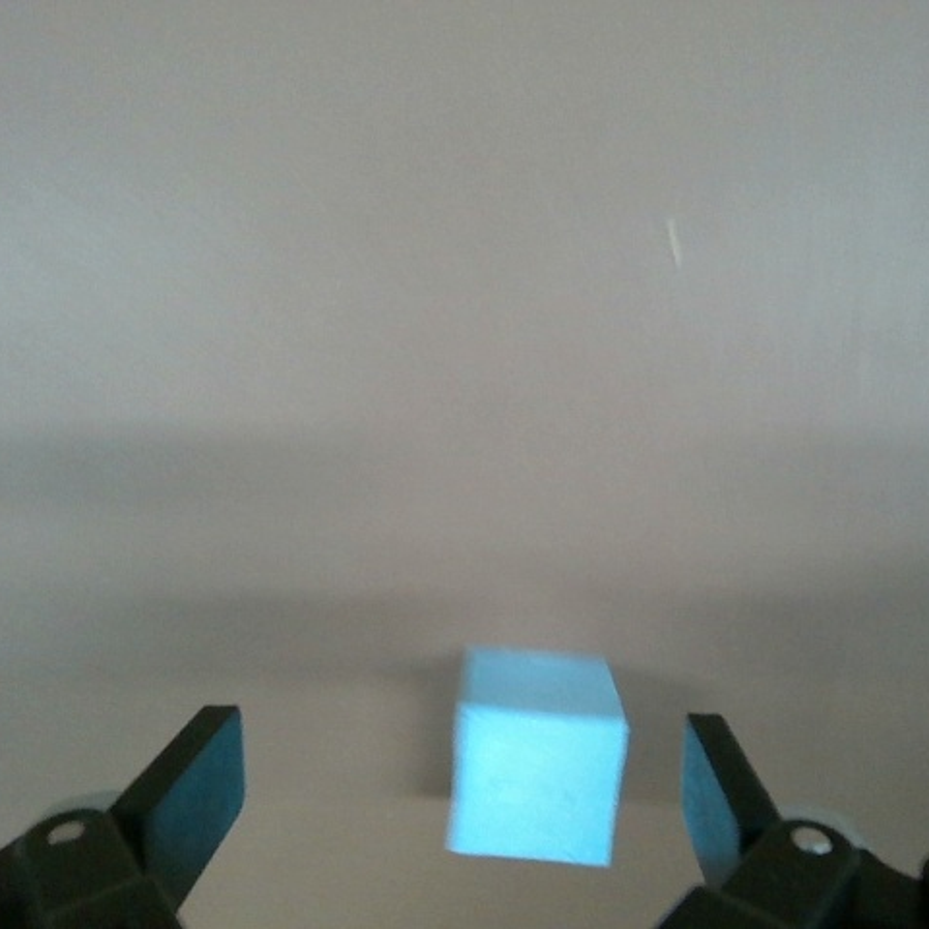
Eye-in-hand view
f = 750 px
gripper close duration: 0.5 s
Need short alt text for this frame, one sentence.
A light blue block on a plain surface between the open fingers of a gripper.
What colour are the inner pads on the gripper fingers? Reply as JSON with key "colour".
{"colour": "blue"}
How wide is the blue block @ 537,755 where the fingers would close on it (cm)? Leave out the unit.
6.4
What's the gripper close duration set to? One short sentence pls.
The gripper close duration is 0.5 s.
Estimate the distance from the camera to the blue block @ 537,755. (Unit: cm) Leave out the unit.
27.5
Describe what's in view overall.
A light blue block sits on a plain greyish-beige surface, between two open gripper fingers. The fingers are black with blue inner pads and come in from the bottom corners. Soft shadows fall across the surface, and there's a small pale mark toward the upper right.
